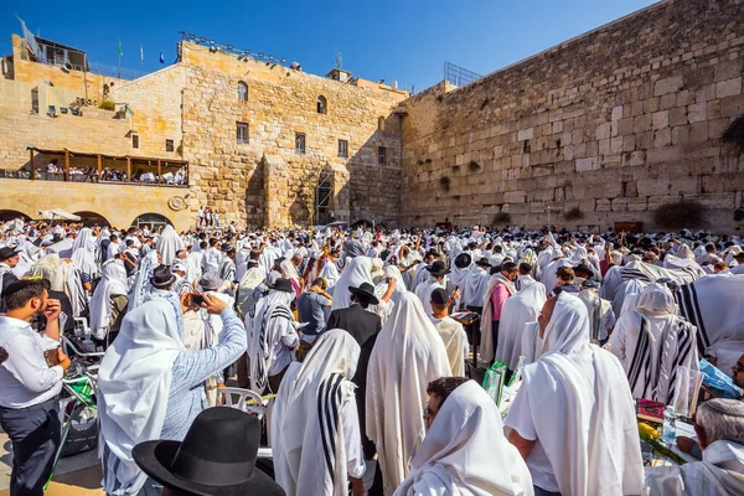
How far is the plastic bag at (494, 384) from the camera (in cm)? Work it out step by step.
Edge pixels: (504, 363), (496, 405)
Actual size ≈ 29.1 cm
Size in the image = sqrt((504 - 496)^2 + (405 - 363)^2) = 43 px
Focal length ≈ 400 px
Depth = focal length * actual size / size in the image = 400 * 29.1 / 43 = 270.7 cm
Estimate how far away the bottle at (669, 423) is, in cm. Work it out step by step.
Edge pixels: (671, 406), (667, 446)
Actual size ≈ 23.7 cm
Size in the image = sqrt((671 - 667)^2 + (446 - 406)^2) = 40 px
Depth = focal length * actual size / size in the image = 400 * 23.7 / 40 = 237.0 cm
